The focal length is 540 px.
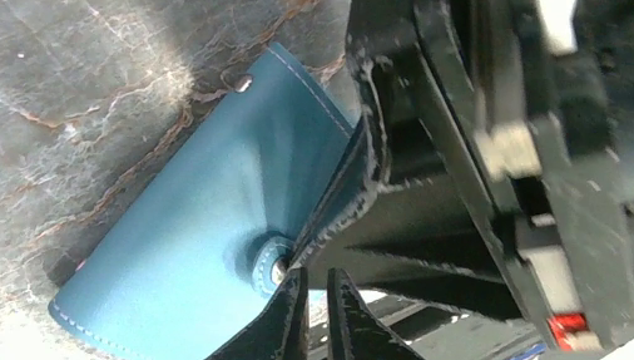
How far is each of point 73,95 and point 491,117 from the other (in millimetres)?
121

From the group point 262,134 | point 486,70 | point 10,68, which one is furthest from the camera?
point 262,134

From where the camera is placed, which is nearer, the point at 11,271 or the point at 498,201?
the point at 498,201

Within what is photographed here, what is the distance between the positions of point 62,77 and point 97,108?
0.040 ft

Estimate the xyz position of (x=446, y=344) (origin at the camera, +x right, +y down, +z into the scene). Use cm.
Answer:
(7.0, 8.9, 28.6)

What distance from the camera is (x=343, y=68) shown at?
0.619 ft

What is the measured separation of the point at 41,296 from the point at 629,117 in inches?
6.52

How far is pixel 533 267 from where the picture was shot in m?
0.11

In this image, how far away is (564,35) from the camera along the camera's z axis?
2.89 inches

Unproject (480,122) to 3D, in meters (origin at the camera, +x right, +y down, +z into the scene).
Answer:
(0.021, -0.007, 0.071)

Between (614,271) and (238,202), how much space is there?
107mm

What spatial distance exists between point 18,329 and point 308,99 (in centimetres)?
11.6

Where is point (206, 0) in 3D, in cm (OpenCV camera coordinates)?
(-3.1, -5.0, 15.7)

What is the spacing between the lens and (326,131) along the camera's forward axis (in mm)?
171

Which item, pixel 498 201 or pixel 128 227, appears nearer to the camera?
pixel 498 201

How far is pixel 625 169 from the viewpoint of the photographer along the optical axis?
9.3 cm

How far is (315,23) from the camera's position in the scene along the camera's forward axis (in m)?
0.18

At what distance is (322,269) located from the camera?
0.17 meters

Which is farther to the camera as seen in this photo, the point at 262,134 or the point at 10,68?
the point at 262,134

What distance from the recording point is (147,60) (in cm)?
15.6

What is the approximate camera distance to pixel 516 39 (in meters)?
0.07

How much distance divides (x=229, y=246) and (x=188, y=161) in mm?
31

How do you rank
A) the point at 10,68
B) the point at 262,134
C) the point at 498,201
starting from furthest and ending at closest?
1. the point at 262,134
2. the point at 10,68
3. the point at 498,201
